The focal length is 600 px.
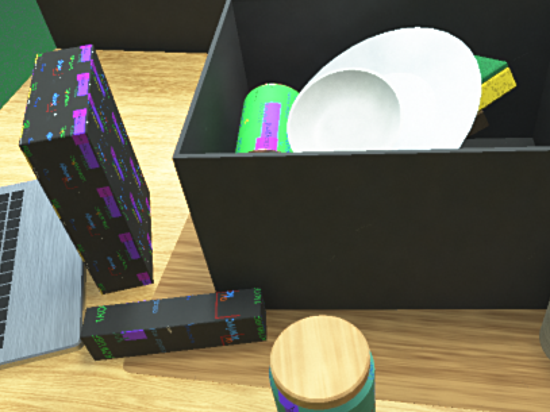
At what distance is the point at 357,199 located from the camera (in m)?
0.539

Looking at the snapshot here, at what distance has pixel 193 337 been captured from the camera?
630 mm

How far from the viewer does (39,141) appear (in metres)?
0.570

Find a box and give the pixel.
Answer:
(89,168)

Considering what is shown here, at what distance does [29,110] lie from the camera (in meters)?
0.608

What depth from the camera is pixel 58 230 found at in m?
0.793

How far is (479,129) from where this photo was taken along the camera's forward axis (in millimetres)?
679

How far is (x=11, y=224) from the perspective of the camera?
31.90 inches

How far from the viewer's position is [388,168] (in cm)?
51.0

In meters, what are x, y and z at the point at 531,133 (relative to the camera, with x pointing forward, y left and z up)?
(0.817, -0.358, 0.102)

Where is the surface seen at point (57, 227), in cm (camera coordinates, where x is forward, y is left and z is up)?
(79.7, 27.5, -2.8)

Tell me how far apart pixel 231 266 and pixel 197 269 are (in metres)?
0.116
